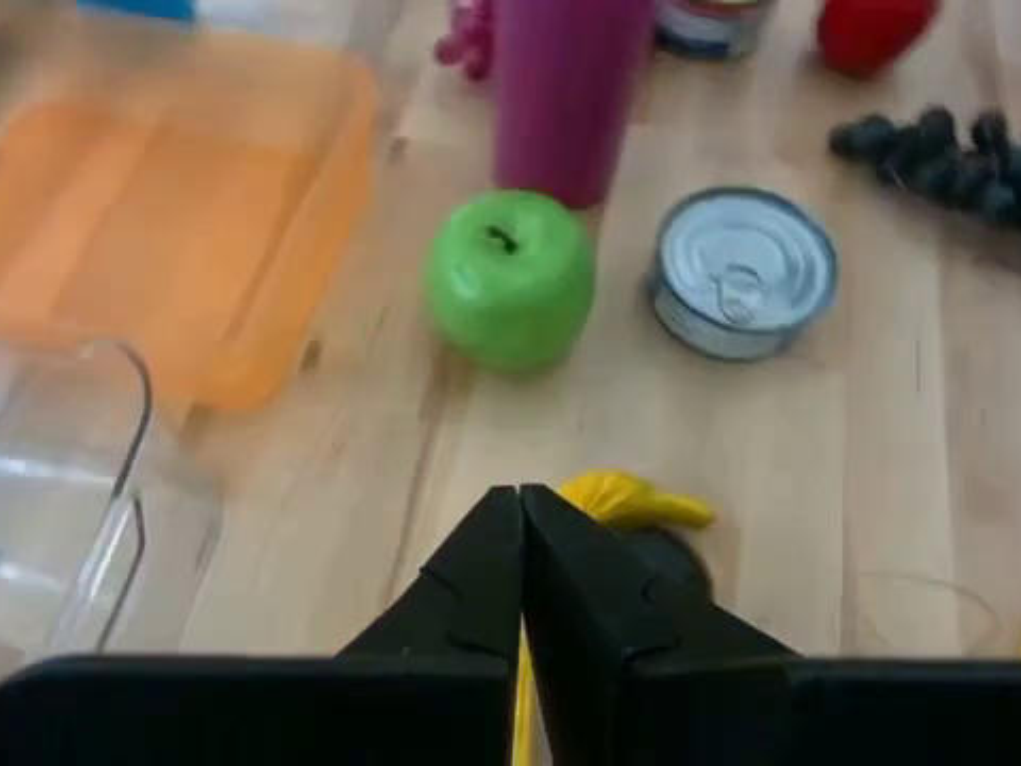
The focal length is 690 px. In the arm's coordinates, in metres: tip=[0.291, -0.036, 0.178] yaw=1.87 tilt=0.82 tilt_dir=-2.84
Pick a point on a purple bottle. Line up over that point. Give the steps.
Purple bottle: at (571, 43)
Where the gripper would land: (485, 649)
Offset right in the picture ≈ 0.041 m
Offset up in the picture ≈ 0.244 m
Picture right, in the arm's axes = (cos(yaw), sin(yaw)) = (cos(1.87), sin(1.87)) = (-0.295, 0.956)
Picture up, in the arm's axes = (-sin(yaw), cos(yaw)) = (-0.956, -0.295)
Move = offset right · picture right + offset up · picture up = 0.041 · (-0.295, 0.956) + 0.244 · (-0.956, -0.295) = (-0.245, -0.033) m
Goal = tip + move = (0.291, -0.036) + (-0.245, -0.033) = (0.046, -0.069) m
Length of the move = √((-0.245)² + (-0.033)²) = 0.247 m
Lined up already (within 0.02 m)? 0.247 ≥ 0.02, so no
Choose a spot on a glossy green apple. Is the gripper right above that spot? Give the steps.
Glossy green apple: at (509, 264)
Where the gripper would land: (485, 649)
Offset right in the picture ≈ 0.010 m
Offset up in the picture ≈ 0.142 m
Picture right, in the arm's axes = (cos(yaw), sin(yaw)) = (cos(1.87), sin(1.87)) = (-0.295, 0.956)
Picture up, in the arm's axes = (-sin(yaw), cos(yaw)) = (-0.956, -0.295)
Move = offset right · picture right + offset up · picture up = 0.010 · (-0.295, 0.956) + 0.142 · (-0.956, -0.295) = (-0.139, -0.032) m
Goal = tip + move = (0.291, -0.036) + (-0.139, -0.032) = (0.152, -0.068) m
Length of the move = √((-0.139)² + (-0.032)²) = 0.143 m
Lined up (within 0.02 m)? 0.143 ≥ 0.02, so no
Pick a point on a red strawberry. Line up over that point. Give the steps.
Red strawberry: at (873, 30)
Where the gripper would land: (485, 649)
Offset right in the picture ≈ 0.232 m
Offset up in the picture ≈ 0.335 m
Picture right, in the arm's axes = (cos(yaw), sin(yaw)) = (cos(1.87), sin(1.87)) = (-0.295, 0.956)
Picture up, in the arm's axes = (-sin(yaw), cos(yaw)) = (-0.956, -0.295)
Move = offset right · picture right + offset up · picture up = 0.232 · (-0.295, 0.956) + 0.335 · (-0.956, -0.295) = (-0.389, 0.123) m
Goal = tip + move = (0.291, -0.036) + (-0.389, 0.123) = (-0.098, 0.087) m
Length of the move = √((-0.389)² + 0.123²) = 0.408 m
Lined up already (within 0.02 m)? 0.408 ≥ 0.02, so no
